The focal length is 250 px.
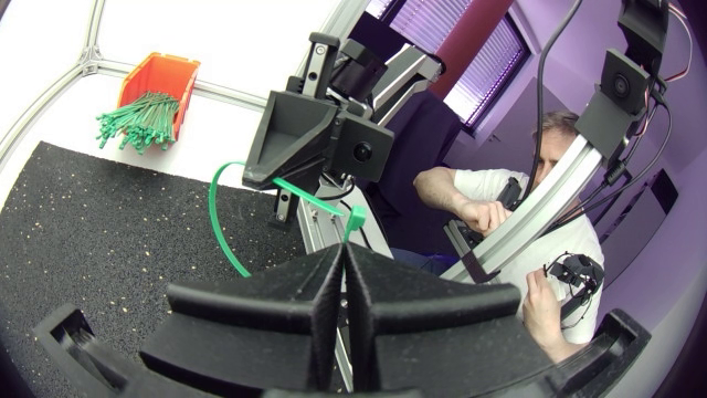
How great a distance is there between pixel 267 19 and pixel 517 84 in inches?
156.03

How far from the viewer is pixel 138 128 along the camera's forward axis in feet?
0.923

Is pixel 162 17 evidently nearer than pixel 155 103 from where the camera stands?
No

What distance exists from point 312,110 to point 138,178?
0.359 m

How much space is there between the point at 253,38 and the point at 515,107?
3.725 meters

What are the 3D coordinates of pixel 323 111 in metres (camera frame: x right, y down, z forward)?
(-0.015, -0.051, 0.180)

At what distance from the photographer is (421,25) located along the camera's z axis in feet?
7.637

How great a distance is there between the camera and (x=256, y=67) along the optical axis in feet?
2.192

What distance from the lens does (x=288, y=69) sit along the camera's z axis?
0.707 m

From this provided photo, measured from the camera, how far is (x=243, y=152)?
539mm

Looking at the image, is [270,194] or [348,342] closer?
[348,342]

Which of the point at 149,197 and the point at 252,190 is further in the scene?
the point at 252,190

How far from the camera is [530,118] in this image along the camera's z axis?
274.8 centimetres

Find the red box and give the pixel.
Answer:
[162,76]

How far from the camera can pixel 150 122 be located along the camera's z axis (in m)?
0.327

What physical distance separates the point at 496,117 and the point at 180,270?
4.066m

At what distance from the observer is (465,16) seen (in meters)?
1.886

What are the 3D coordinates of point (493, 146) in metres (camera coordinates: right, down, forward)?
(2.241, -0.499, 3.239)
